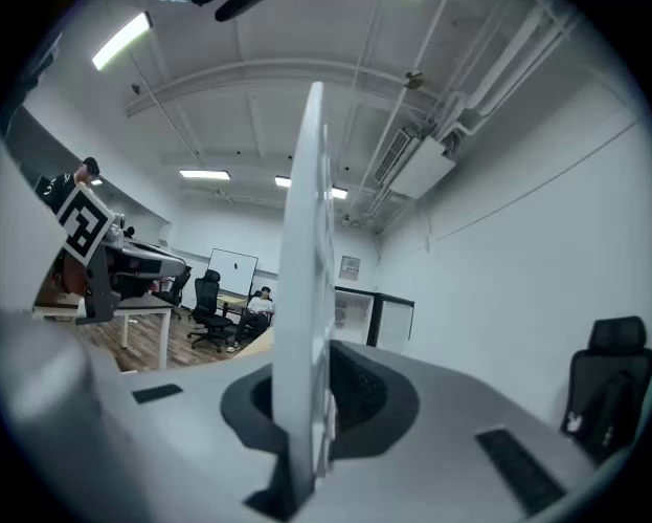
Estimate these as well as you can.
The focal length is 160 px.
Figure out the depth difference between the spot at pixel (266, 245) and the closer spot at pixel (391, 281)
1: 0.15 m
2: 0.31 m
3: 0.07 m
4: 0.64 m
4: 0.64 m

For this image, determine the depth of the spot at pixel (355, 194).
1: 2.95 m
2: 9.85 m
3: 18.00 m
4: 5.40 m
1: 2.95 m

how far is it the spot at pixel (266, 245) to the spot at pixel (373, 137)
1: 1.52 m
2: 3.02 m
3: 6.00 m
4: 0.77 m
2: 3.02 m

